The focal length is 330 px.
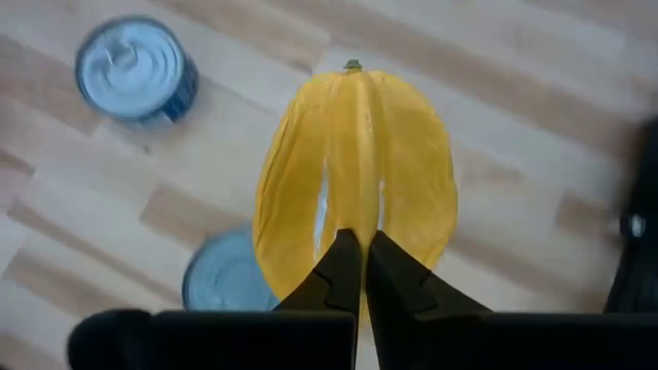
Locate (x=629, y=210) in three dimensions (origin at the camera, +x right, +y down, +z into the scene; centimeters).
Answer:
(24.0, 1.9, 26.4)

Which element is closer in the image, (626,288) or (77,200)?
(626,288)

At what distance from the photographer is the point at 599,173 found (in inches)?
10.97

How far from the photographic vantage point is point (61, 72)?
0.297m

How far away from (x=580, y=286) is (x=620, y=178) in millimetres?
98

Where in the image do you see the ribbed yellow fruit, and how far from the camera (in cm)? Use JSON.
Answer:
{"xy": [355, 185], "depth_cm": 10.8}

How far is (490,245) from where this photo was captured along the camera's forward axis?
0.884 feet

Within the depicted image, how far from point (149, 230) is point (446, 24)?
12.41 inches

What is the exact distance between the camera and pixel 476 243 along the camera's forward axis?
27.0 centimetres

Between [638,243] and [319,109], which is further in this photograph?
[638,243]

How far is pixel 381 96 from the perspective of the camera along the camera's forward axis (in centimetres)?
12.0

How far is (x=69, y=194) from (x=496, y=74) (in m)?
0.381

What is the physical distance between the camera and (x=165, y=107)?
0.264 m

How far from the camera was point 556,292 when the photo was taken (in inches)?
10.35

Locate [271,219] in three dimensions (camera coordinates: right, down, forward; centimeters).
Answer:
(-2.1, 1.2, 12.2)

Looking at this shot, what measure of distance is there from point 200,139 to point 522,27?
30.5 cm

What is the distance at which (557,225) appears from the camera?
0.272 m

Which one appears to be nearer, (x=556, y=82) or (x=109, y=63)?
(x=109, y=63)
